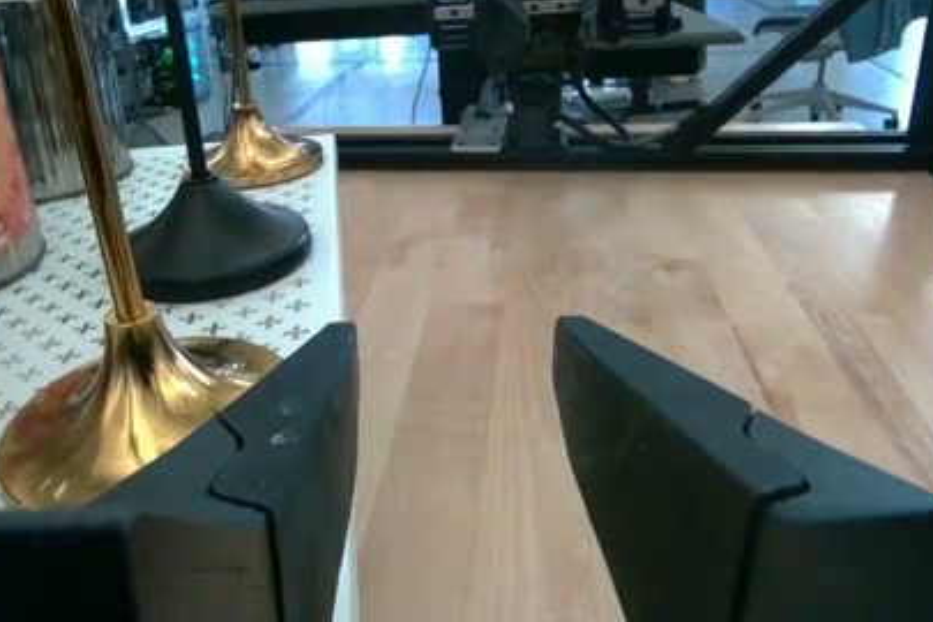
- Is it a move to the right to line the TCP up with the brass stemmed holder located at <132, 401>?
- no
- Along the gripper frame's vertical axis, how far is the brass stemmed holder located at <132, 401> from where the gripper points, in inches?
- down 1.2 inches
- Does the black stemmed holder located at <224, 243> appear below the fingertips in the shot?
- no
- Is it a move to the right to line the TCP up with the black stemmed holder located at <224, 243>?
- no
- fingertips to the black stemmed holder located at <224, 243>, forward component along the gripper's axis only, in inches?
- roughly 5.0 inches
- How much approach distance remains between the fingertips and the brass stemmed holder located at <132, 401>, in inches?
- roughly 1.2 inches
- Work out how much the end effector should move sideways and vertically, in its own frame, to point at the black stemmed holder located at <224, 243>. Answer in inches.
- left 2.4 inches and down 1.4 inches
